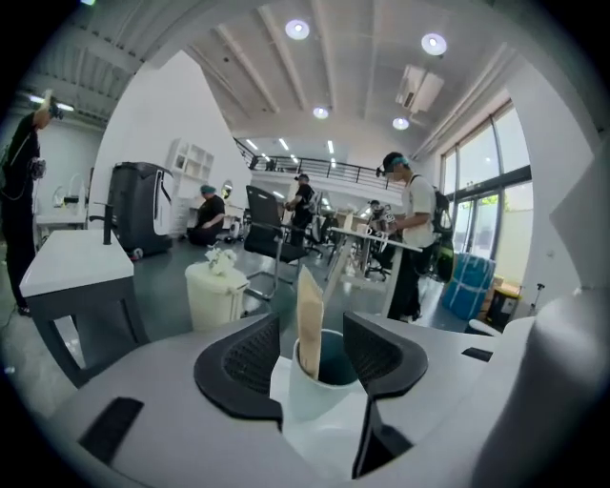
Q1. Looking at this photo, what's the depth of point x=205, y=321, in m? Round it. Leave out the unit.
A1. 0.6

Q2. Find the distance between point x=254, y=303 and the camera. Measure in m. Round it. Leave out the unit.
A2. 1.1

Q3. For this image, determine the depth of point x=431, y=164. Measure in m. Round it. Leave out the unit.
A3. 3.9

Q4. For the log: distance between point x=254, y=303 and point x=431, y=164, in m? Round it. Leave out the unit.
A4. 6.7

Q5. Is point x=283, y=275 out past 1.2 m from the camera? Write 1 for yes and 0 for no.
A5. 1

